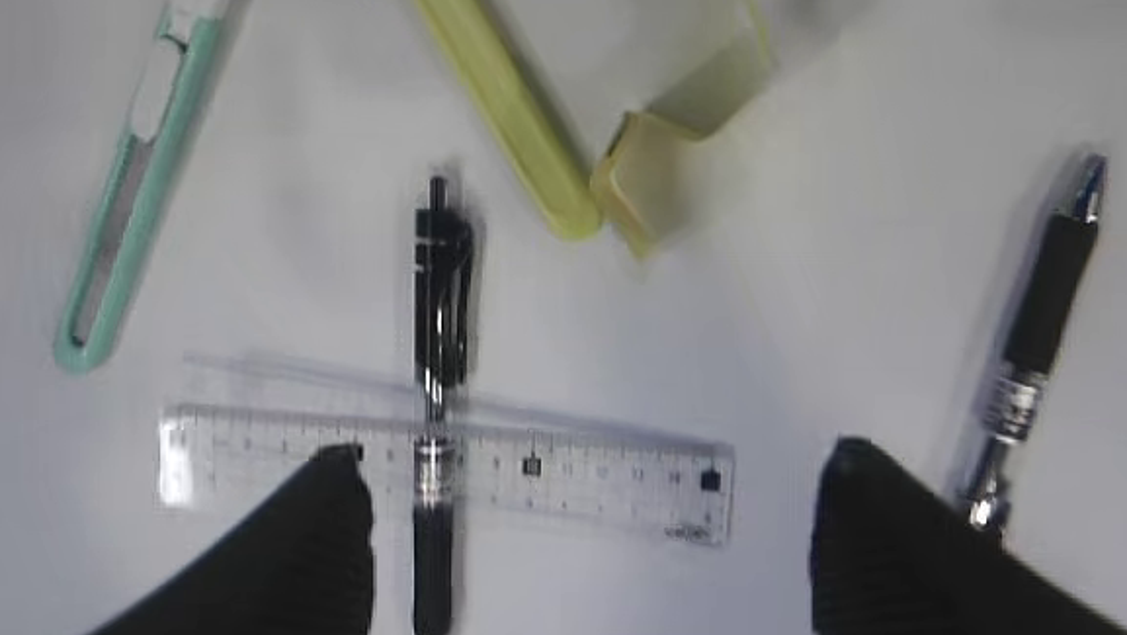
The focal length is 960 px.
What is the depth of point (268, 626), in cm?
8.5
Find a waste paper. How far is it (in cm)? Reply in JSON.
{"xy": [717, 12], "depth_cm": 25.0}
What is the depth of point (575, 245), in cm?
26.5
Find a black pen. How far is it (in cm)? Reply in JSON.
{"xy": [436, 424], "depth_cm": 27.2}
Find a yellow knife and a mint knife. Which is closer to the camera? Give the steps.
Yellow knife: at (477, 42), depth ≈ 25.4 cm
Mint knife: at (137, 210), depth ≈ 28.6 cm
Depths: 25.4 < 28.6
Closer to the camera: yellow knife
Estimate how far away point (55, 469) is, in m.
0.31
